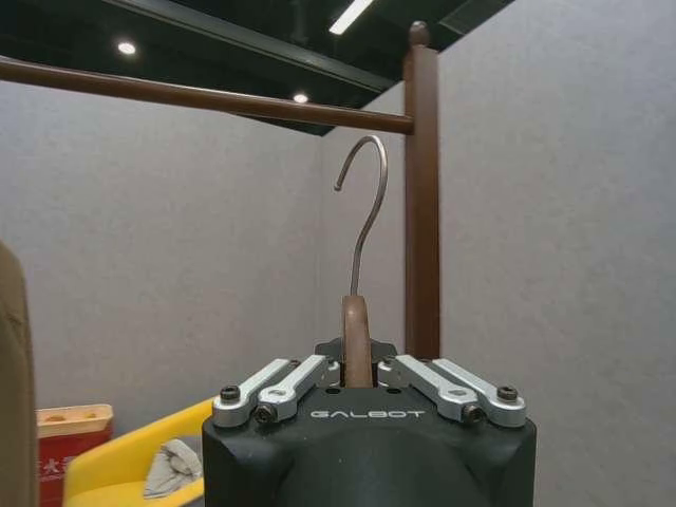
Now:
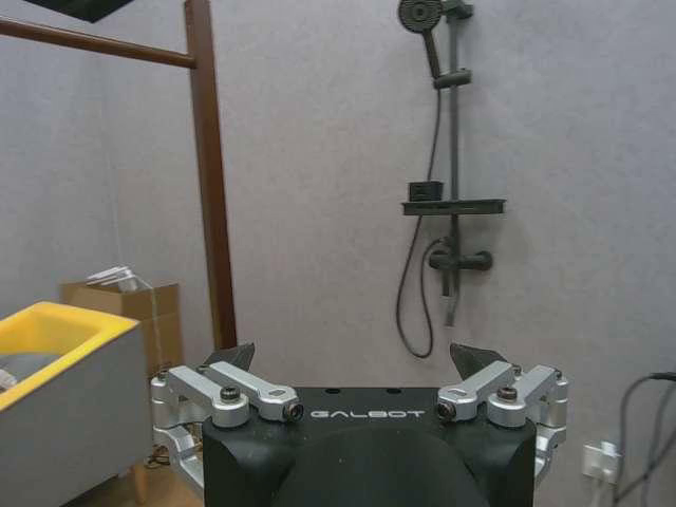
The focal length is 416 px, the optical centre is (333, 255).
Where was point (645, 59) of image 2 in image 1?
out of view
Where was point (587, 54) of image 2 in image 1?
out of view
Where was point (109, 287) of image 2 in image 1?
hidden
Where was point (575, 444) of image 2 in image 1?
out of view
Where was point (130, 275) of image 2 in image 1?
hidden
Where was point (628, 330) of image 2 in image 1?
out of view
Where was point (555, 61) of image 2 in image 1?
out of view
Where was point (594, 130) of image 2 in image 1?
out of view
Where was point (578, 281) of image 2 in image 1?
out of view
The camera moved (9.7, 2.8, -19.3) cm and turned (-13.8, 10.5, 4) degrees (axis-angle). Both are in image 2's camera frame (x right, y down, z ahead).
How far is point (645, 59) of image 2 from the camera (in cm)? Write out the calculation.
Match in image 1: out of view, so can't triangulate
Depth ≈ 97.9 cm
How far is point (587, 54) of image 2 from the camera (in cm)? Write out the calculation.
Match in image 1: out of view, so can't triangulate
Depth ≈ 104.1 cm
